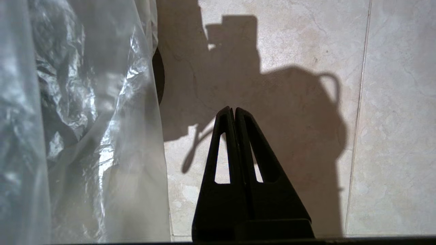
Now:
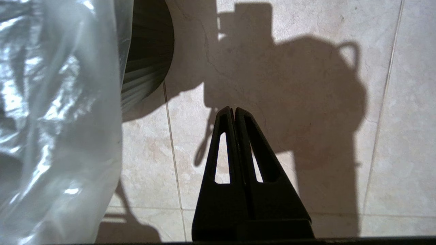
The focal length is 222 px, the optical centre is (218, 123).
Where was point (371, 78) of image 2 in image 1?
[344, 110]
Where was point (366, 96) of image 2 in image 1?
[342, 126]
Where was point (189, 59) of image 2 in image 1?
[179, 95]
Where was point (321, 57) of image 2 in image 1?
[299, 93]
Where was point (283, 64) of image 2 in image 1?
[265, 99]
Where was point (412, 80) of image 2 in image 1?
[379, 113]
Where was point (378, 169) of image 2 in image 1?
[356, 192]
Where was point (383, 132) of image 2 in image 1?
[358, 158]
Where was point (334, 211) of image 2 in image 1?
[319, 232]
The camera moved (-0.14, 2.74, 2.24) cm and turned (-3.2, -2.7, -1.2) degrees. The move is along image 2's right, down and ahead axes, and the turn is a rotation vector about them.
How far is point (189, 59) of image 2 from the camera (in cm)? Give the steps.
Match in image 1: (179, 95)
Lens distortion: small
Corrected for the turn = (179, 95) rotated by (3.2, 2.7, 1.2) degrees = (190, 82)
Disparity in y = 82 - 59 = 23 px
Pixels from centre = 82 - 123 = -41 px
Depth = (focal length * move down - pixels from centre * move ahead) / disparity = (222 * 2.74 - (-41) * 2.24) / 23 = (608.28 - (-91.84)) / 23 = 700.12 / 23 = 30.4 cm
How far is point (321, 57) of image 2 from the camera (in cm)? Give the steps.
Match in image 1: (299, 93)
Lens distortion: small
Corrected for the turn = (299, 93) rotated by (3.2, 2.7, 1.2) degrees = (313, 81)
Disparity in y = 81 - 57 = 24 px
Pixels from centre = 81 - 123 = -42 px
Depth = (focal length * move down - pixels from centre * move ahead) / disparity = (222 * 2.74 - (-42) * 2.24) / 24 = (608.28 - (-94.08)) / 24 = 702.36 / 24 = 29.3 cm
